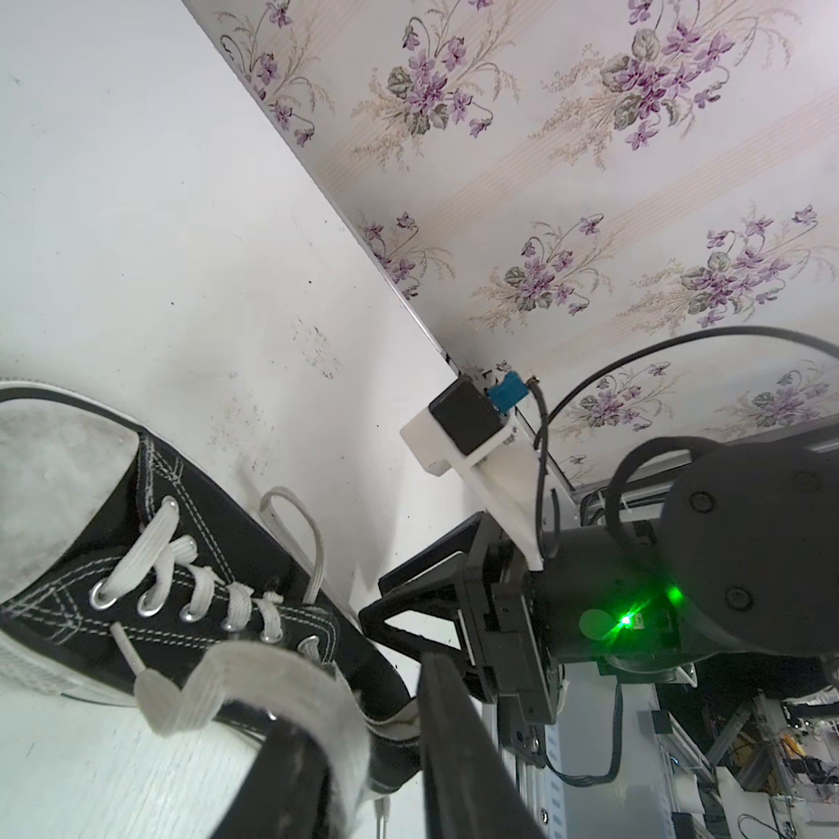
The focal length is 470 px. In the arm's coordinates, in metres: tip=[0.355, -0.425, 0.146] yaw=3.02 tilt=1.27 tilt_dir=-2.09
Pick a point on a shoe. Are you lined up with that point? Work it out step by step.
Shoe: pixel (51, 528)
Spot straight below the gripper: (86, 717)
Gap right in the picture ≈ -0.042 m
Gap up in the picture ≈ 0.043 m
Picture right, in the arm's axes = (cos(yaw), sin(yaw)) = (cos(3.02), sin(3.02)) = (-0.993, 0.121)
Picture up, in the arm's axes = (-sin(yaw), cos(yaw)) = (-0.121, -0.993)
Move = gap right × picture right + gap up × picture up = -0.042 × (-0.993, 0.121) + 0.043 × (-0.121, -0.993) = (0.037, -0.048) m
Target = tip + move = (0.355, -0.425) + (0.037, -0.048) = (0.392, -0.473) m
Length of the move = √(0.037² + (-0.048)²) = 0.061 m
Lined up (within 0.02 m)? 0.061 ≥ 0.02, so no
